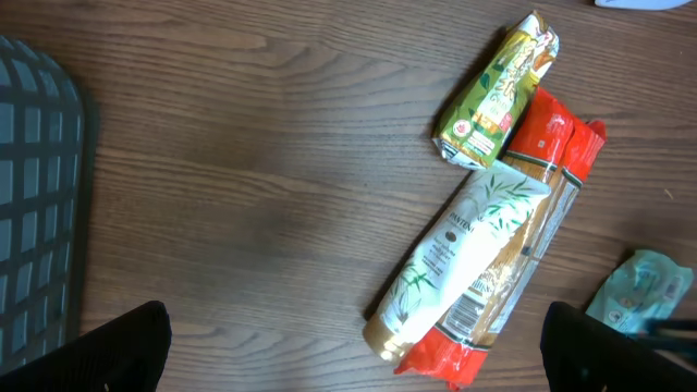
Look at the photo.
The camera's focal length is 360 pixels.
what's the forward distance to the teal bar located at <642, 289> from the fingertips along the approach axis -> about 8.4 inches
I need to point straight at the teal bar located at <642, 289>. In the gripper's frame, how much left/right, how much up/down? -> 12.0 inches right; 6.8 inches down
